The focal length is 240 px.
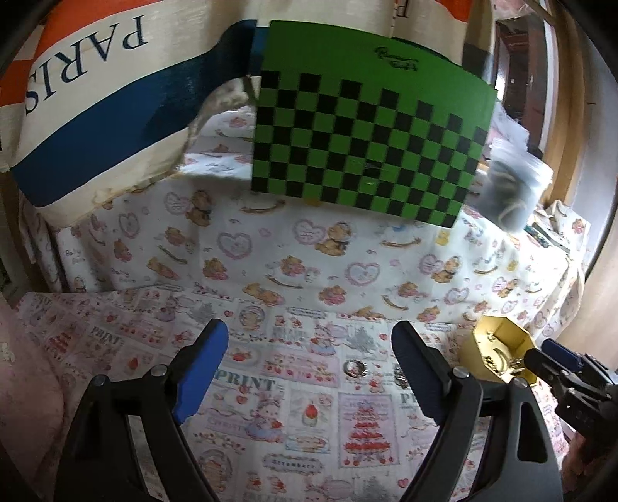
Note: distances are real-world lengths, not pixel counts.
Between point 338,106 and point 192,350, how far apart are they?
0.158 m

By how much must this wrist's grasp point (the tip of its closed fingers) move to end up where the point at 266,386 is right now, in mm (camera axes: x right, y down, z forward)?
(-35, 75, 49)

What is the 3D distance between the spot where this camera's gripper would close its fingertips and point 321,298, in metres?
0.131

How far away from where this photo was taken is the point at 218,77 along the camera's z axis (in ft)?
0.431

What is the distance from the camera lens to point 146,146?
0.156 meters

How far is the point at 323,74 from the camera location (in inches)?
4.59

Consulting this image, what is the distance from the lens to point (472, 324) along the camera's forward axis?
0.277m

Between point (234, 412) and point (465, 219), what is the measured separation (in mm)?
279

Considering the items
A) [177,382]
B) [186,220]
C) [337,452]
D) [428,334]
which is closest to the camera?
[177,382]

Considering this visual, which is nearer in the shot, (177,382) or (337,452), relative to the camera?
(177,382)

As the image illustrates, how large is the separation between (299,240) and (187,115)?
0.156 meters

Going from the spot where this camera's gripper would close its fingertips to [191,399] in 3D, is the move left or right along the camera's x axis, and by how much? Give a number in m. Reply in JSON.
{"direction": "left", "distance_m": 0.041}

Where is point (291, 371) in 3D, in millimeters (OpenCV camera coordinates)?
(-14, 103, 198)

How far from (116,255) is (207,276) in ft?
0.442

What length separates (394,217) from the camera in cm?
19.9

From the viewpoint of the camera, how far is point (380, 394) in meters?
0.189

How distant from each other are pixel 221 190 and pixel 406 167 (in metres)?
0.153

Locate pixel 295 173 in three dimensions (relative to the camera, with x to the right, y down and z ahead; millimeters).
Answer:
(-8, -60, 162)

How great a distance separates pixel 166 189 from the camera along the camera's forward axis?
19.0 centimetres

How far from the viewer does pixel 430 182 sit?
156 mm

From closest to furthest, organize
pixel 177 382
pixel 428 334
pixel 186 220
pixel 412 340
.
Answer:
1. pixel 177 382
2. pixel 412 340
3. pixel 186 220
4. pixel 428 334

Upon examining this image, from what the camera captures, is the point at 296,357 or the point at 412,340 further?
the point at 296,357

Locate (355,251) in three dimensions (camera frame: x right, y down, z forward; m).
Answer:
(0.045, -0.006, 0.222)

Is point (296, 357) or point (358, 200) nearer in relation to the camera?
point (358, 200)

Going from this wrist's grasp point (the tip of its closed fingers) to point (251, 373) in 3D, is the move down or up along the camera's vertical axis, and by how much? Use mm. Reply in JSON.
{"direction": "down", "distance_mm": 67}

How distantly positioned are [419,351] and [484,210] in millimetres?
252

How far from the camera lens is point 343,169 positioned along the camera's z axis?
0.515 ft
